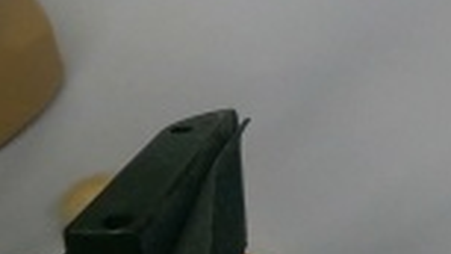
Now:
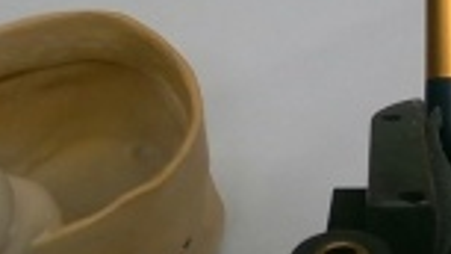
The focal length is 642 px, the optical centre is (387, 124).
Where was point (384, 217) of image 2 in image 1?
on the gripper
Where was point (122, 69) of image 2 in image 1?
out of view
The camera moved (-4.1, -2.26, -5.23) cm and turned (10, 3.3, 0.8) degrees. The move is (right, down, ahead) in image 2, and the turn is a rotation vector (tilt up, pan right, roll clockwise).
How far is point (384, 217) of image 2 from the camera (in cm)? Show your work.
Same point in image 1: it moves with the camera, so can't triangulate
Depth by eye: about 7.6 cm
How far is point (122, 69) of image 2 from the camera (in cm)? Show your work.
Same point in image 1: out of view, so can't triangulate
Depth by eye: about 18.8 cm
